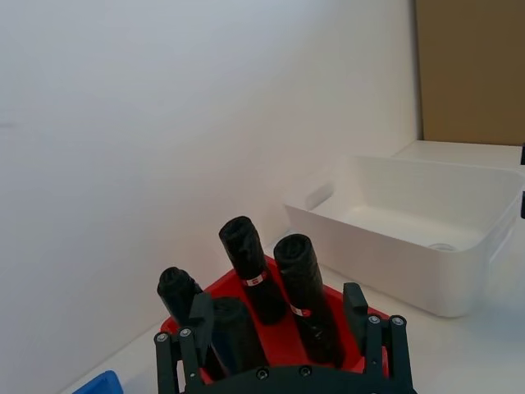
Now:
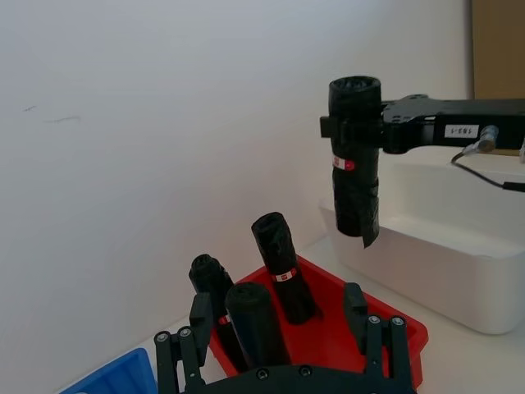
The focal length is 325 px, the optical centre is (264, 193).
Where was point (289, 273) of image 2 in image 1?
[260, 277]
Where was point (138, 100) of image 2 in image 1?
[85, 104]
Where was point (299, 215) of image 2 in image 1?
[263, 213]
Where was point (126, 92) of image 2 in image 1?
[71, 95]
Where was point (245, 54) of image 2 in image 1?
[200, 51]
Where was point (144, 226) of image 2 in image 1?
[102, 239]
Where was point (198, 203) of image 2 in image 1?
[159, 209]
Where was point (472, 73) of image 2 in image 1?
[416, 65]
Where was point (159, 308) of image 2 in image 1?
[124, 322]
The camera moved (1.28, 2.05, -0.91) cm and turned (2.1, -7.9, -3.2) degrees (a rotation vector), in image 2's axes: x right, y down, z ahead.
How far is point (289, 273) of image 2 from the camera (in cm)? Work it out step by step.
Same point in image 1: (260, 277)
Lens distortion: small
With the camera's turn undone = (260, 277) rotated by (-2.1, 7.9, 3.2) degrees = (300, 291)
Shift in y = 291 - 273 = 18 px
Pixels from centre = 291 - 193 = 98 px
Depth = (focal length * move down - pixels from centre * move ahead) / shift = (325 * 2.05 - 98 * (-0.91)) / 18 = (666.25 - (-89.18)) / 18 = 755.43 / 18 = 42.0 cm
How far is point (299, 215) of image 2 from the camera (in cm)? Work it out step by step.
Same point in image 1: (263, 213)
Lens distortion: small
With the camera's turn undone = (263, 213) rotated by (-2.1, 7.9, 3.2) degrees = (307, 226)
Shift in y = 226 - 215 = 11 px
Pixels from centre = 226 - 193 = 33 px
Depth = (focal length * move down - pixels from centre * move ahead) / shift = (325 * 2.05 - 33 * (-0.91)) / 11 = (666.25 - (-30.03)) / 11 = 696.28 / 11 = 63.3 cm
